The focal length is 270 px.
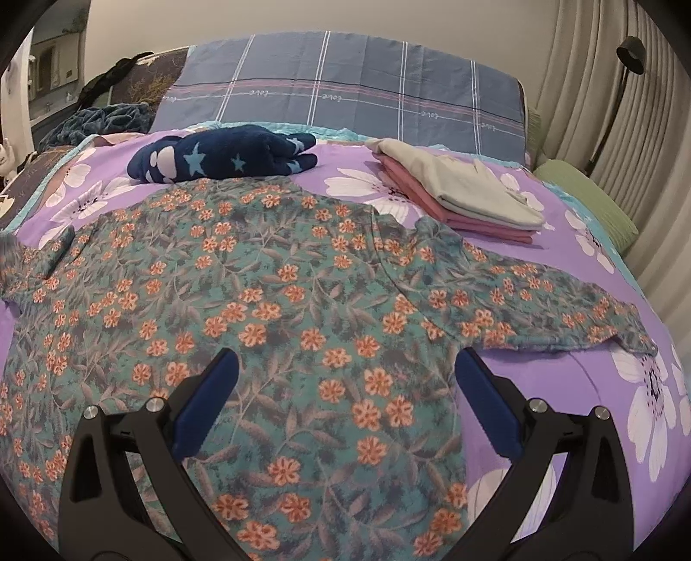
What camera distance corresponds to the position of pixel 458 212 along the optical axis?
278 mm

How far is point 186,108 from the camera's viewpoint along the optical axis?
0.655m

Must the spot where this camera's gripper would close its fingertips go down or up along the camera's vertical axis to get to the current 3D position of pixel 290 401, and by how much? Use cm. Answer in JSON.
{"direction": "down", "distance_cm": 4.1}

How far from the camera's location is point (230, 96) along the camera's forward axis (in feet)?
2.261

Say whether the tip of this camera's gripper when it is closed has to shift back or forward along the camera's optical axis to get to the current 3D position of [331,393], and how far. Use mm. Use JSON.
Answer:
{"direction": "forward", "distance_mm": 24}

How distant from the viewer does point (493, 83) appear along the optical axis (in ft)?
2.521

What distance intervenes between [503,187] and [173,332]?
488 millimetres

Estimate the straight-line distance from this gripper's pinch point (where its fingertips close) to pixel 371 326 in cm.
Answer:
6.5

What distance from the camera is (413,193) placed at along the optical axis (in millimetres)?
360

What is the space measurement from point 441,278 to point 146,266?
28.0cm

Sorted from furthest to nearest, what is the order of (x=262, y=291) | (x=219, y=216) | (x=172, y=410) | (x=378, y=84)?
(x=378, y=84) > (x=219, y=216) > (x=262, y=291) > (x=172, y=410)

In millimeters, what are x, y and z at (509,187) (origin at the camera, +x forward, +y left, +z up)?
(544, -408, 216)

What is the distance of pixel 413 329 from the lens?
18.4cm

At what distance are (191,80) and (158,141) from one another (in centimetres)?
58.5

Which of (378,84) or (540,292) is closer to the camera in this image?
(540,292)

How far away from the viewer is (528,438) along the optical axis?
50 millimetres

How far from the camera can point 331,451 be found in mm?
127

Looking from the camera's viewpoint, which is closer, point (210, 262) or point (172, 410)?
point (172, 410)

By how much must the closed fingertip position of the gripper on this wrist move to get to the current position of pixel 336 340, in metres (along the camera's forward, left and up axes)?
(0.054, 0.008, -0.010)

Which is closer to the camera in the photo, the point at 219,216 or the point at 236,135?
the point at 219,216

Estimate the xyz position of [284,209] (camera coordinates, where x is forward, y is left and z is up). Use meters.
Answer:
(0.273, 0.065, 0.069)

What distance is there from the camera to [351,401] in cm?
15.0

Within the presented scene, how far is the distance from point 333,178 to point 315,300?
0.223 meters

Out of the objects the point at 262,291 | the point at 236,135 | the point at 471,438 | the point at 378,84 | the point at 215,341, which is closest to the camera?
the point at 471,438

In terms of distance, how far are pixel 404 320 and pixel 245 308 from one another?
0.121 metres

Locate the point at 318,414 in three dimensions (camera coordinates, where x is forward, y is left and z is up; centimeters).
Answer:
(14.2, 1.7, -8.4)

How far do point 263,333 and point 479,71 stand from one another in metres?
1.230
